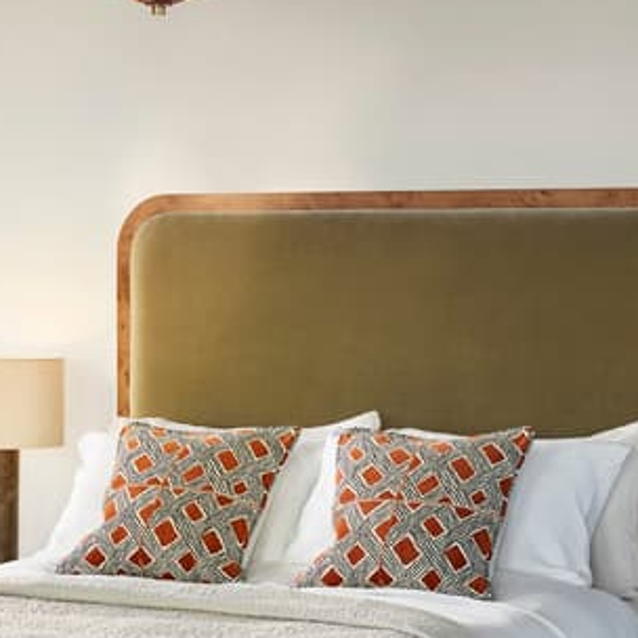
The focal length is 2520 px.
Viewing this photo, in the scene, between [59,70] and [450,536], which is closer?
[450,536]

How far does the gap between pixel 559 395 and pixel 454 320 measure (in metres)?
0.32

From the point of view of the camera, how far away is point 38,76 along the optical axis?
6.74 meters

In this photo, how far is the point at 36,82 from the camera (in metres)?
6.74

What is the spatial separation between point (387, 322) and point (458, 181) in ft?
1.30

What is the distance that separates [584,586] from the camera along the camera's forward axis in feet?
18.5

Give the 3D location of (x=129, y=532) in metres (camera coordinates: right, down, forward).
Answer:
(-0.43, 0.48, 5.67)

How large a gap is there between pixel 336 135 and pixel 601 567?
135 centimetres

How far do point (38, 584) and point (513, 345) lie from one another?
1445 millimetres

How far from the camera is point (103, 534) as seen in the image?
18.7ft

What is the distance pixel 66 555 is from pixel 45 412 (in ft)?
2.60

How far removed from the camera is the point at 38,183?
6.74 m

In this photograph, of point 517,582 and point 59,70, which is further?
point 59,70

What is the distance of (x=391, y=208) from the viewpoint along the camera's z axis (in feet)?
20.5

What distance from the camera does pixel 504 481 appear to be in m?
5.60

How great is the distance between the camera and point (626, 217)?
19.7 ft

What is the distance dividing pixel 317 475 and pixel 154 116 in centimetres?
120

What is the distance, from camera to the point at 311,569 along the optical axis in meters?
5.49

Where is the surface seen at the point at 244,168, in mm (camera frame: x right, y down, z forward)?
(-192, -386, 6512)

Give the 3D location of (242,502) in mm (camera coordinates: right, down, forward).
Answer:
(-175, 419, 5752)
